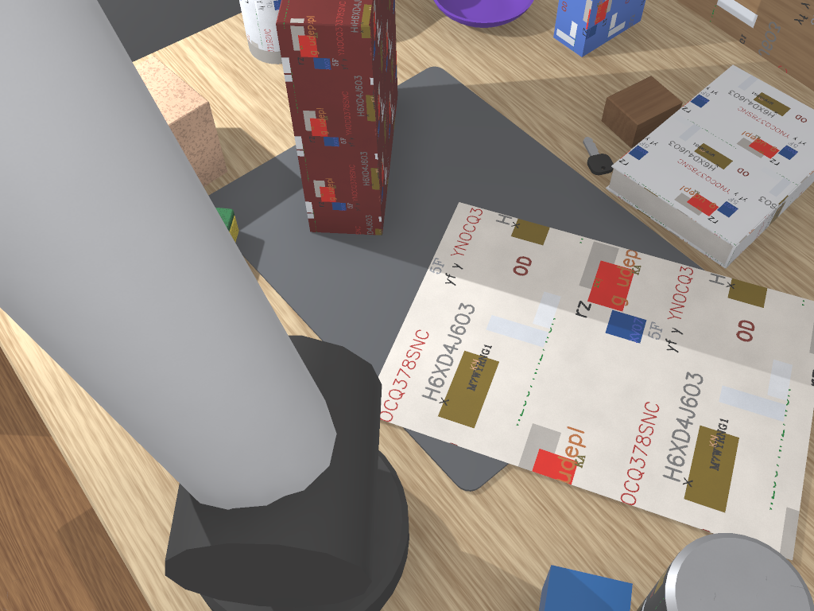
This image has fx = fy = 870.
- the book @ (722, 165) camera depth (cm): 71.5
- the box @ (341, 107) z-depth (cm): 59.7
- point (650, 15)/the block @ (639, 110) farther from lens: point (650, 15)
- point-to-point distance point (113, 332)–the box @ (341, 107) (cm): 34.0
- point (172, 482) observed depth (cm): 59.4
